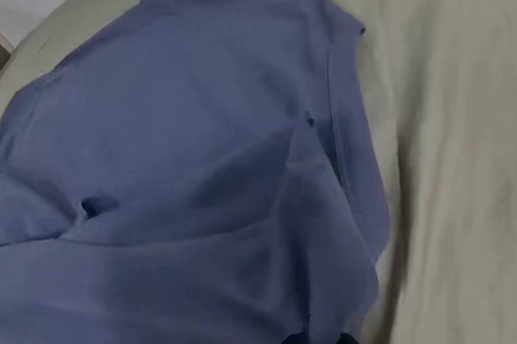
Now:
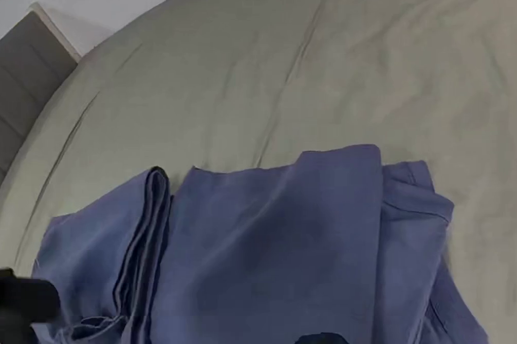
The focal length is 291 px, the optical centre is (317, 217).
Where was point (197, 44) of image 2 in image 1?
[102, 17]
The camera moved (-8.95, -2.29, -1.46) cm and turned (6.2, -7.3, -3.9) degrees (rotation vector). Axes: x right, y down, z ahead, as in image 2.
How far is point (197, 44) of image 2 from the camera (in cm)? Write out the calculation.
In image 1: (102, 17)
Lens distortion: too large to triangulate
Estimated depth ~ 42.7 cm
